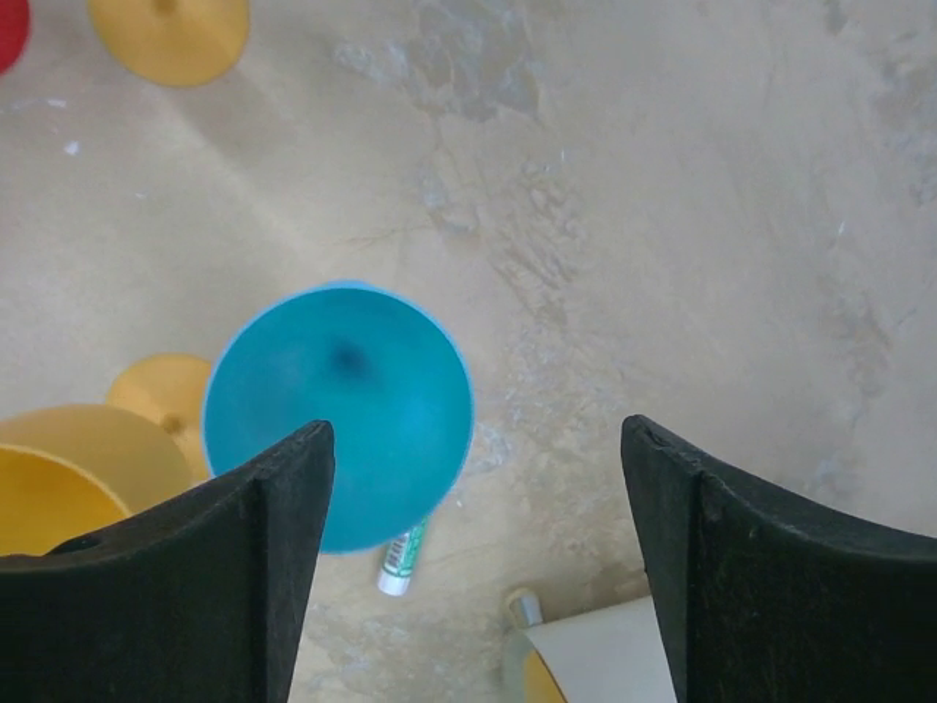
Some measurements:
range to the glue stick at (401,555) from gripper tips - 22.3 cm
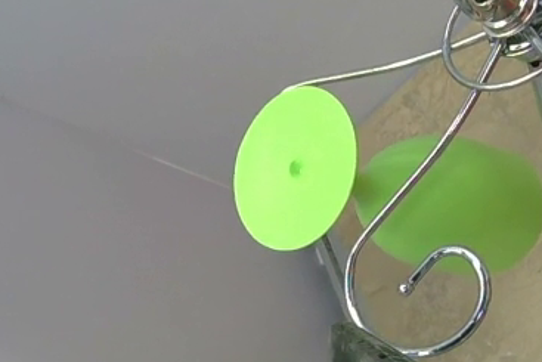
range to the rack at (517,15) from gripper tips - 16.7 cm
